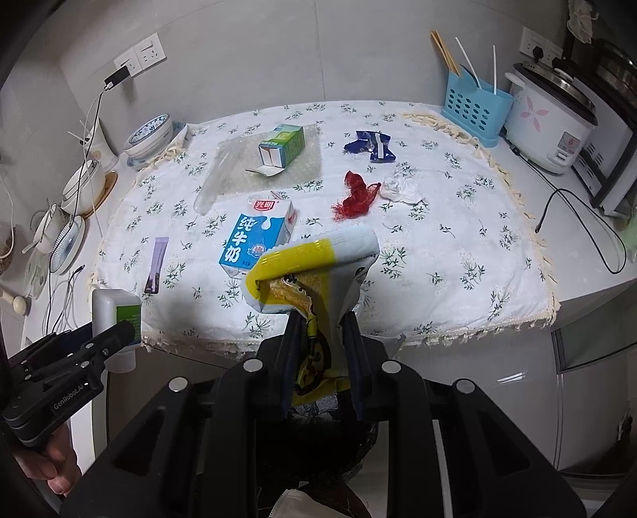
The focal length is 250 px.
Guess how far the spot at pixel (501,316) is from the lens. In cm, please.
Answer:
25.7 centimetres
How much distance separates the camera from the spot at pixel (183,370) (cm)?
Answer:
56.8 centimetres
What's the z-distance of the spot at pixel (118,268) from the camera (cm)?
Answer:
34.1 centimetres
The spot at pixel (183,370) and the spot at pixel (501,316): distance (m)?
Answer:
0.750 metres
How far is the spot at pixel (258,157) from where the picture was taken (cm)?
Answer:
43.6 centimetres
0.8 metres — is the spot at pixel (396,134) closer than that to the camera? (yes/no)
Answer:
yes
